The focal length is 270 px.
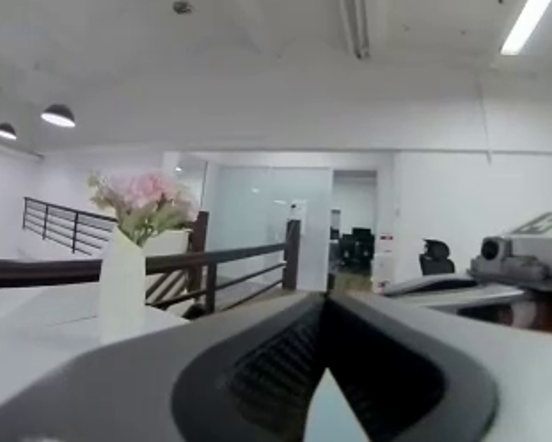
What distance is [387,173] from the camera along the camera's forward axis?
4447 mm

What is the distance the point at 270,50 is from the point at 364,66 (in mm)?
1294

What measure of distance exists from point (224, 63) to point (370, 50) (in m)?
2.122

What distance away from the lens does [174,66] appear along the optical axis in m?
3.796

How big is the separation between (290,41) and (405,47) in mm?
1548

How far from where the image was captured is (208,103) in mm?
3611

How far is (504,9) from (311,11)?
2.145 meters

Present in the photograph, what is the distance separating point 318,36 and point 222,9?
4.110 ft

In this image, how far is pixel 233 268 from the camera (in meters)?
4.427

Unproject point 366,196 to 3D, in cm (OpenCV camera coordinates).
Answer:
(186.2, -48.0, 529.5)

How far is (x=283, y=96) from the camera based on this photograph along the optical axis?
3.238 meters

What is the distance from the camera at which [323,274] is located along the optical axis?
505.7 cm

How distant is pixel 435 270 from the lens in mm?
2050

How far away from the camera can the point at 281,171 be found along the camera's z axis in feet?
17.031

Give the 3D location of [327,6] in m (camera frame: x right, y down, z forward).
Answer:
(0.506, -2.332, 2.280)

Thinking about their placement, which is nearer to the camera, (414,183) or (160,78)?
(414,183)

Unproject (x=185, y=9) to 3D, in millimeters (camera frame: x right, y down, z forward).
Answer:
(-842, -1734, 1800)

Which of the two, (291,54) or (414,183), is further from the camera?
(291,54)

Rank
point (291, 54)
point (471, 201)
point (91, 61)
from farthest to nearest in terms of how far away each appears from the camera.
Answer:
1. point (91, 61)
2. point (291, 54)
3. point (471, 201)

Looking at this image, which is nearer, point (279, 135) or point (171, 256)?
point (171, 256)

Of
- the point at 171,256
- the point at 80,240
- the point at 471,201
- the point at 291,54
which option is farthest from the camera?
the point at 80,240

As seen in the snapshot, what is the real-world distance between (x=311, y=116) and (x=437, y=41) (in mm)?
1857

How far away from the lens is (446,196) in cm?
263.1
